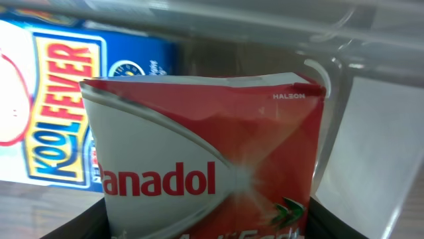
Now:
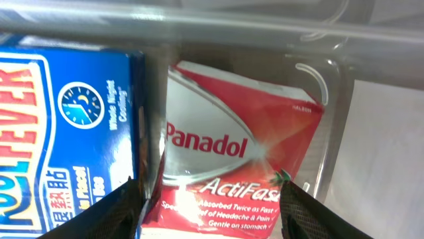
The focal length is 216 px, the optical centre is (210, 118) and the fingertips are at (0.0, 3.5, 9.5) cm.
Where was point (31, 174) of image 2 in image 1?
[81, 134]
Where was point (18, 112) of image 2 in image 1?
[76, 81]
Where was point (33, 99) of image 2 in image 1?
[90, 71]
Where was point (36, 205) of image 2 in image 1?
[81, 160]
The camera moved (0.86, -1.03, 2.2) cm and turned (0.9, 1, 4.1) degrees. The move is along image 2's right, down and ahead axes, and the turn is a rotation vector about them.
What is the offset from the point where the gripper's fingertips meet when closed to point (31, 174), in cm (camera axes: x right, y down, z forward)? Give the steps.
In image 1: (81, 134)
Lens distortion: small
Without the rotation = (81, 134) rotated by (-0.9, -1, -4.1) degrees = (77, 147)
Parallax in x = 77 − 31 = 46 px
Pixels from centre = 77 − 210 = -133 px
Depth = (focal length × move right − pixels from centre × move ahead) ÷ parallax = (216 × 0.86 − (-133) × 2.2) ÷ 46 = (185.76 − (-292.6)) ÷ 46 = 478.36 ÷ 46 = 10.4 cm
Right of the camera = (x − centre x) × depth ÷ focal length = (31 − 210) × 10.4 ÷ 216 = -8.6 cm
Down from the camera = (y − centre y) × depth ÷ focal length = (174 − 118) × 10.4 ÷ 216 = 2.7 cm
Offset = (right, down, depth) − fingertips = (-8.6, 2.7, 10.4) − (0.0, 3.5, 9.5) = (-8.6, -0.8, 0.9) cm
Would closing now pinch that exact spot? no
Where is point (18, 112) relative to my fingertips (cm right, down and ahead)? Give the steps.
In image 1: (76, 81)
Lens distortion: small
Without the rotation = (76, 81) rotated by (-0.9, -1, -4.1) degrees = (69, 94)
Parallax in x = 69 − 18 = 51 px
Pixels from centre = 69 − 210 = -141 px
Depth = (focal length × move right − pixels from centre × move ahead) ÷ parallax = (216 × 0.86 − (-141) × 2.2) ÷ 51 = (185.76 − (-310.2)) ÷ 51 = 495.96 ÷ 51 = 9.7 cm
Right of the camera ≈ -8.8 cm
Down from the camera ≈ -0.3 cm
Offset = (right, down, depth) − fingertips = (-8.8, -0.3, 9.7) − (0.0, 3.5, 9.5) = (-8.8, -3.8, 0.2) cm
Would closing now pinch that exact spot? no
